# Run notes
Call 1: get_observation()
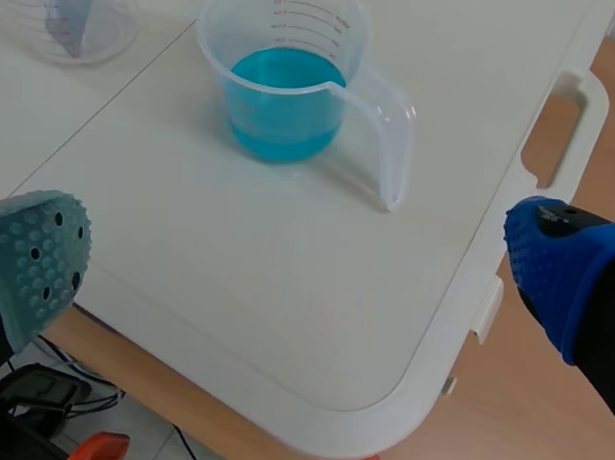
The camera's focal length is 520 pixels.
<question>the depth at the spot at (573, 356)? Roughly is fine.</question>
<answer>The spot at (573, 356) has a depth from the camera of 94 millimetres.</answer>
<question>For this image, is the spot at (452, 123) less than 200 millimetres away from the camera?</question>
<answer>no</answer>
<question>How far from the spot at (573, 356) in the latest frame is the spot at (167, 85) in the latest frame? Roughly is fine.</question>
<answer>The straight-line distance between the spot at (167, 85) in the latest frame and the spot at (573, 356) in the latest frame is 331 millimetres.</answer>
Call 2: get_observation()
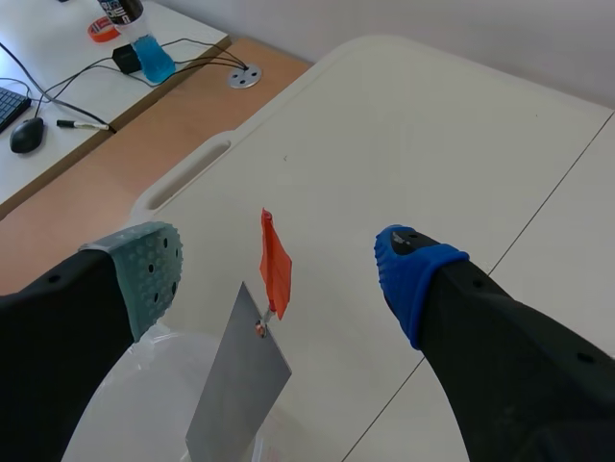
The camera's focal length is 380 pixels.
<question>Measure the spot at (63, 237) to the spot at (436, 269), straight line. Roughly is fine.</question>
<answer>The spot at (63, 237) and the spot at (436, 269) are 739 millimetres apart.</answer>
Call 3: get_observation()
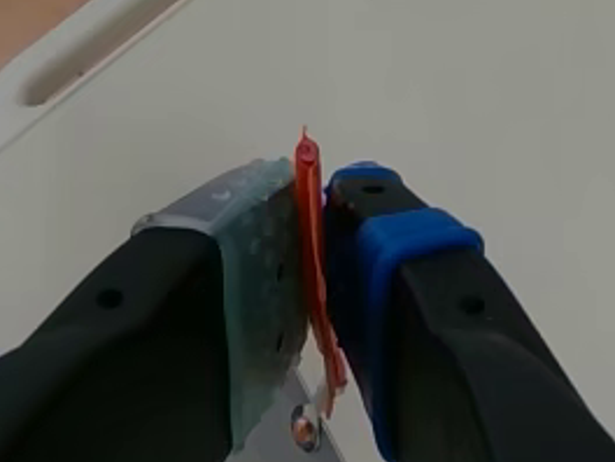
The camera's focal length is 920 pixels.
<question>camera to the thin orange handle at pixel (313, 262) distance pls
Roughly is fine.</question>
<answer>The camera sees the thin orange handle at pixel (313, 262) at a depth of 124 millimetres.</answer>
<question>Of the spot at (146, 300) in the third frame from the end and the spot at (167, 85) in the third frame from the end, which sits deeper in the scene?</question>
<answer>Of the spot at (146, 300) in the third frame from the end and the spot at (167, 85) in the third frame from the end, the one with the larger depth is the spot at (167, 85) in the third frame from the end.</answer>
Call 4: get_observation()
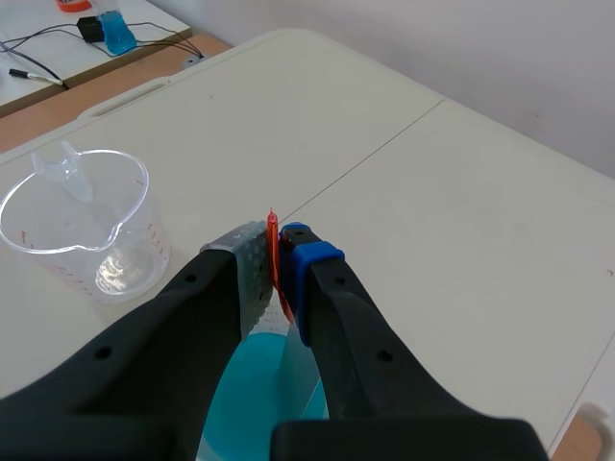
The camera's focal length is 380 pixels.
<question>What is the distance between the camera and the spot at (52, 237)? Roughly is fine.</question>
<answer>The spot at (52, 237) appears at a camera distance of 272 millimetres.</answer>
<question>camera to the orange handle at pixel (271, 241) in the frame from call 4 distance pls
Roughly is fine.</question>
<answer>Measured from the camera, the orange handle at pixel (271, 241) in the frame from call 4 is 120 millimetres away.</answer>
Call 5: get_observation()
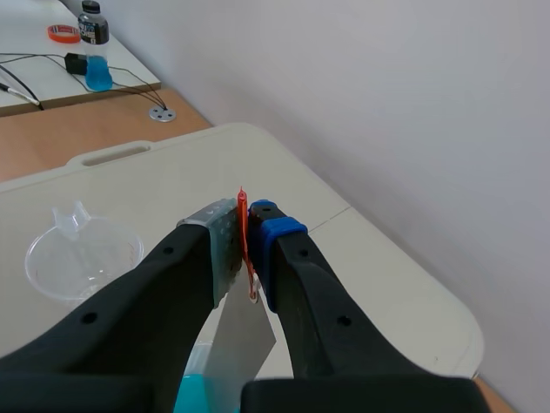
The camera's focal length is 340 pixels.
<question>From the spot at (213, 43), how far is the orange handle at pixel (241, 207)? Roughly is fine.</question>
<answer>The 3D distance between the spot at (213, 43) and the orange handle at pixel (241, 207) comes to 870 millimetres.</answer>
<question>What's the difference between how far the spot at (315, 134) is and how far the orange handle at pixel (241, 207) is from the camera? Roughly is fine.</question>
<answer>The spot at (315, 134) is more remote from the camera than the orange handle at pixel (241, 207) by 627 millimetres.</answer>
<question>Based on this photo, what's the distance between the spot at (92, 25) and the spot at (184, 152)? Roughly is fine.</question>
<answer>As the crow flies, the spot at (92, 25) to the spot at (184, 152) is 544 millimetres.</answer>
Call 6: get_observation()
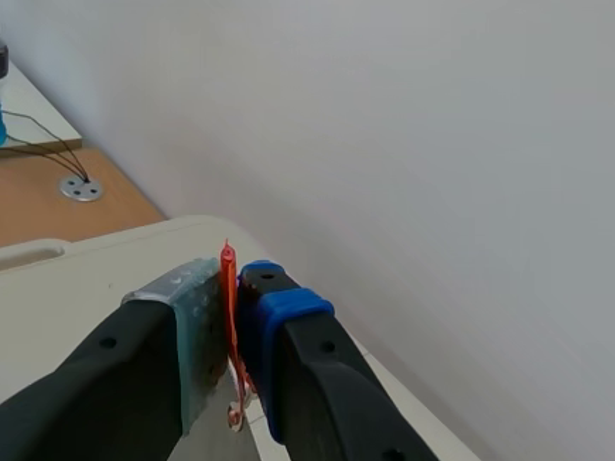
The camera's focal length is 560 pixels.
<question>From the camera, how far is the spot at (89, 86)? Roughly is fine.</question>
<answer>The spot at (89, 86) has a depth from the camera of 1101 millimetres.</answer>
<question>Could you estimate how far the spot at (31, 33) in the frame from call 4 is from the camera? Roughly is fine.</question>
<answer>The camera's distance to the spot at (31, 33) in the frame from call 4 comes out to 949 millimetres.</answer>
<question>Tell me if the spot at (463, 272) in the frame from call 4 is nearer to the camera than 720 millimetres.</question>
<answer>yes</answer>
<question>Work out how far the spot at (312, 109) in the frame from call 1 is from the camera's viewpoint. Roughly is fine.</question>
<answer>The depth of the spot at (312, 109) in the frame from call 1 is 287 millimetres.</answer>
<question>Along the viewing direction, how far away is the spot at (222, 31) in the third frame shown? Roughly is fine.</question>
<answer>The z-distance from the camera to the spot at (222, 31) in the third frame shown is 352 millimetres.</answer>
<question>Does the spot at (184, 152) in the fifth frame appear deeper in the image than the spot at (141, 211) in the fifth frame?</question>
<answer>yes</answer>
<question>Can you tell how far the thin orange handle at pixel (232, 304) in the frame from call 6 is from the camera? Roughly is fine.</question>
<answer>From where the picture was taken, the thin orange handle at pixel (232, 304) in the frame from call 6 is about 121 millimetres away.</answer>
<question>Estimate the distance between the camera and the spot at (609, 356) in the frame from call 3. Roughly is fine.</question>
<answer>The spot at (609, 356) in the frame from call 3 is at a depth of 262 millimetres.</answer>
